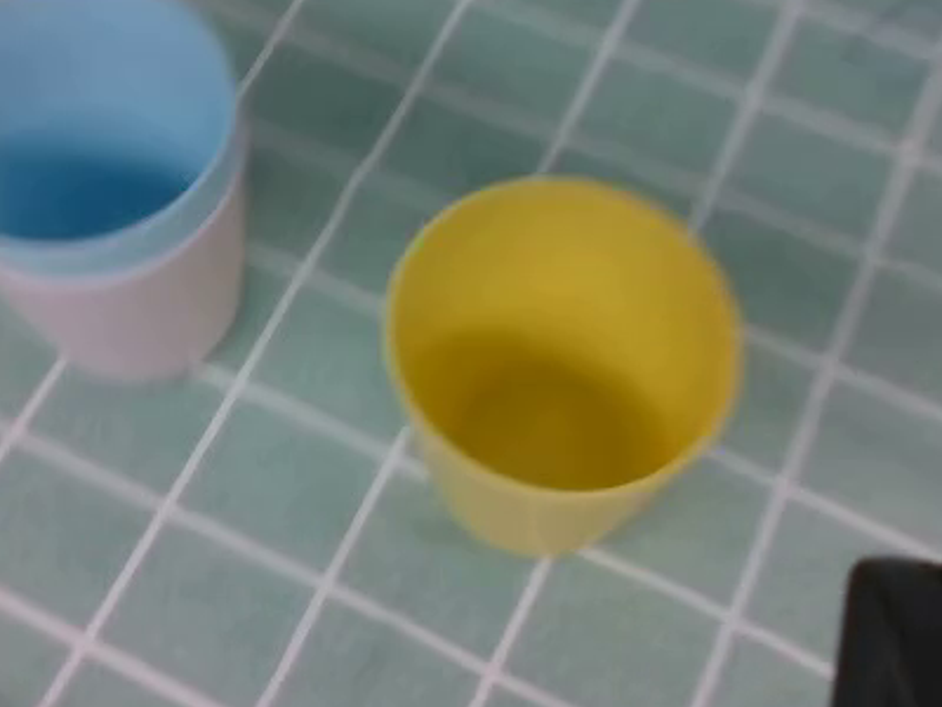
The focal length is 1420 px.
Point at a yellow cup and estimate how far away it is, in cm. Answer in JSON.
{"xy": [564, 361], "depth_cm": 37.9}
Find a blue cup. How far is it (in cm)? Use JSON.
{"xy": [69, 142], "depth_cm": 35.4}
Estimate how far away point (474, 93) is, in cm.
44.5
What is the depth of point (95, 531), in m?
0.375
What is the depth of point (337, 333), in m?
0.404
